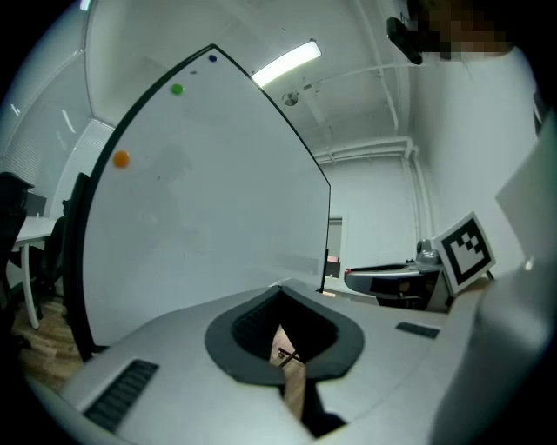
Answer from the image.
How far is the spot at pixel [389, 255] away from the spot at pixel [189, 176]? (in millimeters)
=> 2182 mm
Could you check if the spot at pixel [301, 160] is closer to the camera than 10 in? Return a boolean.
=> false
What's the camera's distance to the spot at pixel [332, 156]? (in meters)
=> 2.107 m
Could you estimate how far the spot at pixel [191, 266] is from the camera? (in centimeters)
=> 24.9 cm
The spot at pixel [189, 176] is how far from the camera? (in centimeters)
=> 24.3 cm
